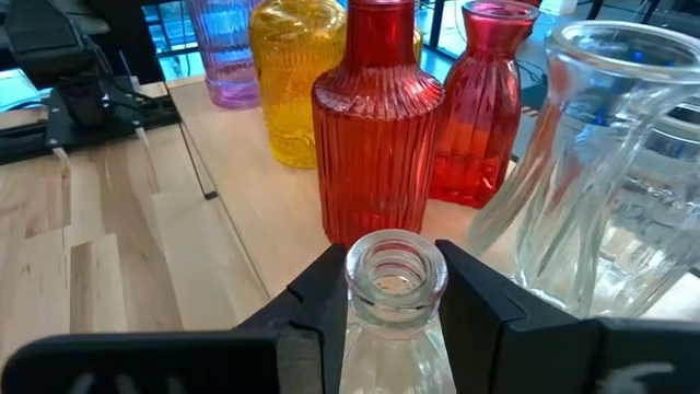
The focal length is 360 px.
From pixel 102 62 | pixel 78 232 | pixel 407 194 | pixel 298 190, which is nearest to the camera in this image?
pixel 407 194

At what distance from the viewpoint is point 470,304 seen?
7.6 centimetres

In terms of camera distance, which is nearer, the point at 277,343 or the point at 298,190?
the point at 277,343

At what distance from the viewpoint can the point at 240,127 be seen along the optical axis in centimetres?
29.9

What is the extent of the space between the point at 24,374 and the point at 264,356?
0.024 m

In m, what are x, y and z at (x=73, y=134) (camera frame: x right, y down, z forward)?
(-0.416, -0.094, 0.515)

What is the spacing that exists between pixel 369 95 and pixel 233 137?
7.03 inches

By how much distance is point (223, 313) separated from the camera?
1.083 ft

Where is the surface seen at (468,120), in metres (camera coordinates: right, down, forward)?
(0.061, -0.042, 0.195)

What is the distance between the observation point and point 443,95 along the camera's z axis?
15.5 centimetres

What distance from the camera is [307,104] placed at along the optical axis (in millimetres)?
223

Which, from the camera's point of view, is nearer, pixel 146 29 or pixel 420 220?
pixel 420 220

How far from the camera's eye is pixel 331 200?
0.597 ft

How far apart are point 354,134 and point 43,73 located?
1.710ft

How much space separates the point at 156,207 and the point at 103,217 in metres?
0.060

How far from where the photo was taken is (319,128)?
0.160 meters

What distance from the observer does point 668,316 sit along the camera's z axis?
0.557 ft

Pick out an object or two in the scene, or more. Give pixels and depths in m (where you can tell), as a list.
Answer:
- ribbed red vase (378, 125): 0.144 m
- small clear vase (395, 306)
